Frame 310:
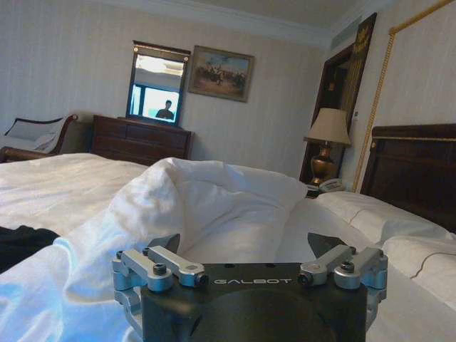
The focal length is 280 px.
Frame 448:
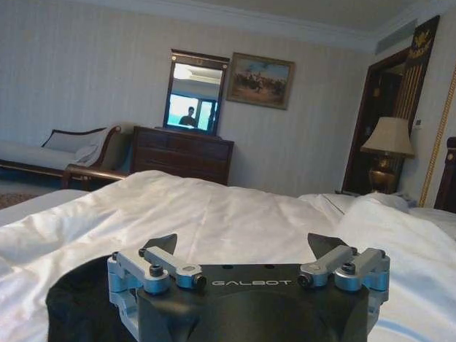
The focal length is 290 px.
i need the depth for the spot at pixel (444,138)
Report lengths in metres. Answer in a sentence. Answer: The range from the camera to the spot at pixel (444,138) is 2.19 m.
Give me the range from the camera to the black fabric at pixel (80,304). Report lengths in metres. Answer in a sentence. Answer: The distance between the lens and the black fabric at pixel (80,304) is 0.47 m.
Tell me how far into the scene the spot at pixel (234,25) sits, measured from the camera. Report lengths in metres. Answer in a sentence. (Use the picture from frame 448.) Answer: The z-distance from the camera to the spot at pixel (234,25) is 3.63 m.
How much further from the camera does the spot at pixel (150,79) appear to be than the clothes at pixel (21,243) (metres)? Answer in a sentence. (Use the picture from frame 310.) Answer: Seen from the camera, the spot at pixel (150,79) lies further off than the clothes at pixel (21,243) by about 3.07 m.
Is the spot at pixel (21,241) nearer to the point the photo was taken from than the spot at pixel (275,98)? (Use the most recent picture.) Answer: Yes
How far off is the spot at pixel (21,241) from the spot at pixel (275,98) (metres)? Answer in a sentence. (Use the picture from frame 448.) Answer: A straight line from the spot at pixel (275,98) to the spot at pixel (21,241) would be 3.47 m long.
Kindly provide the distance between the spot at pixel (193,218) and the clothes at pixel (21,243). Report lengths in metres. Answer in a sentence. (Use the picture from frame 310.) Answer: The straight-line distance between the spot at pixel (193,218) and the clothes at pixel (21,243) is 0.39 m.
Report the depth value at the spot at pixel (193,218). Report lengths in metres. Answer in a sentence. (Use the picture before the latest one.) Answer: The distance from the camera to the spot at pixel (193,218) is 0.62 m.
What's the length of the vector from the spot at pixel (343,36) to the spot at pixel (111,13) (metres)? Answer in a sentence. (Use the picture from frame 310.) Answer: The distance of the spot at pixel (343,36) from the spot at pixel (111,13) is about 2.90 m.
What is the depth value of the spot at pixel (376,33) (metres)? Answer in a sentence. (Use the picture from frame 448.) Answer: The depth of the spot at pixel (376,33) is 3.53 m.
